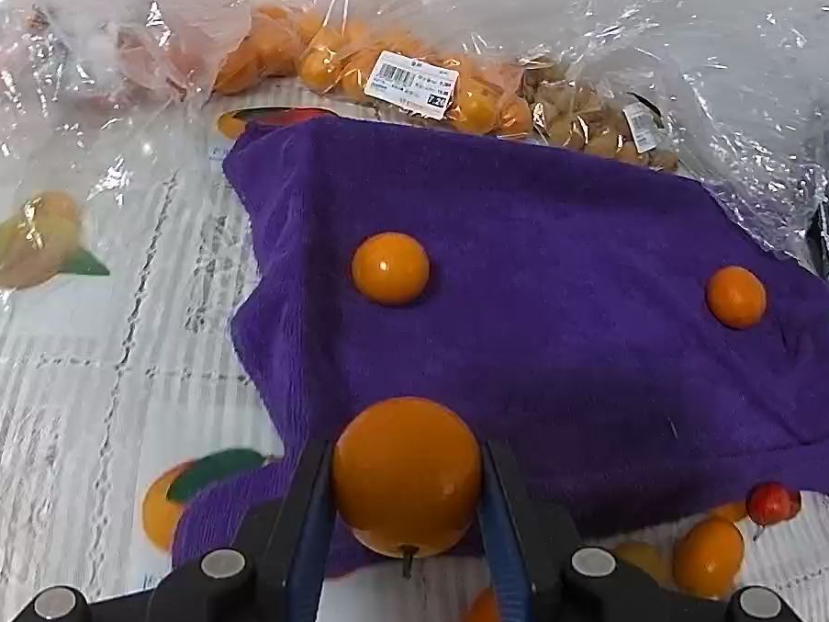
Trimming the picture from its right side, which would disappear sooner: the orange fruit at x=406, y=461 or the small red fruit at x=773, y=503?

the small red fruit

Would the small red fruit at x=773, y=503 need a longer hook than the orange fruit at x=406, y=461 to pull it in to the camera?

yes

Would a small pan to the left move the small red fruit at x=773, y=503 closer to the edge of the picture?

yes

